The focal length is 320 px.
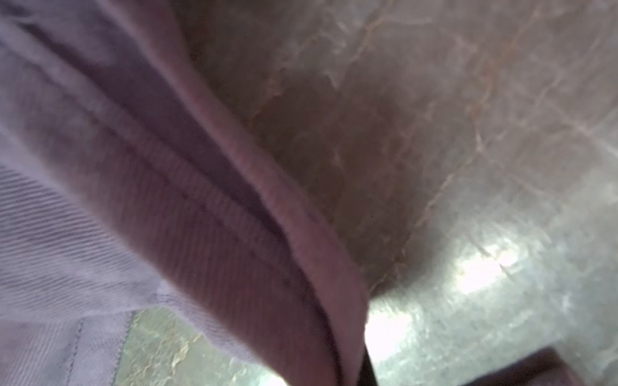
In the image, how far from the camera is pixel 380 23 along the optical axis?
8.3 centimetres

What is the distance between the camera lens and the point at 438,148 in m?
0.09

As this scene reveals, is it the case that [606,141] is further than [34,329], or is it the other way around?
[34,329]

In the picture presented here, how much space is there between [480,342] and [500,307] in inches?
0.52

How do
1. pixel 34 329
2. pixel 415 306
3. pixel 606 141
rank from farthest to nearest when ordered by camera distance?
pixel 34 329 > pixel 415 306 > pixel 606 141

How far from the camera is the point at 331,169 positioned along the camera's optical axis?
9.7cm

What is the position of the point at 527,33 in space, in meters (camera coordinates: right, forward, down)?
(0.058, 0.076, -0.039)

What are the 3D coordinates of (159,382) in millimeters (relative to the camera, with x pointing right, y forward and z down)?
(-58, 136, 68)

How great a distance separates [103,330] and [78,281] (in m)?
0.03

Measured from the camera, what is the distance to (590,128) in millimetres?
79

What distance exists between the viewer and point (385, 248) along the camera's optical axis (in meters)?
0.10

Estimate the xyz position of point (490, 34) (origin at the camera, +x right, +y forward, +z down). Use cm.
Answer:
(4.9, 7.8, -4.0)

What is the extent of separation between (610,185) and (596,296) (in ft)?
0.10

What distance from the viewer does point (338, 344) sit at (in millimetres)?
84

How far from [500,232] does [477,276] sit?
0.01 m

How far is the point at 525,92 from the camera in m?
0.08

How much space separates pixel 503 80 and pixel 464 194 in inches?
1.25

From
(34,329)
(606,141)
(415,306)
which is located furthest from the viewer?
(34,329)

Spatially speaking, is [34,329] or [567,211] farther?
[34,329]

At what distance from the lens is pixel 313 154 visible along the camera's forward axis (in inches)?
3.82

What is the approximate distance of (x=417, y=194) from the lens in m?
0.09

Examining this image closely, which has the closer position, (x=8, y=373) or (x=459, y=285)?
(x=459, y=285)
